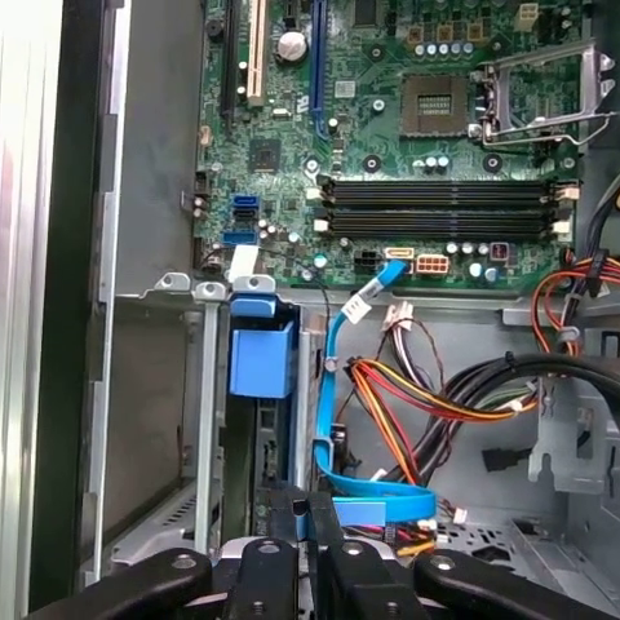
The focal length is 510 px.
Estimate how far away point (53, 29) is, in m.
0.403
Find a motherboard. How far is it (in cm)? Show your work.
Location: (411, 129)
Opposite edges: (199, 133), (577, 149)
Span in the image = sqrt((577 - 199)**2 + (149 - 133)**2) = 378 px
Physical span ~ 24.1 cm
Depth = focal length * physical span / span in the image = 510 * 24.1 / 378 = 32.5 cm
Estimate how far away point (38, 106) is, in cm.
40.4
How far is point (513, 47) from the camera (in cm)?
31.8
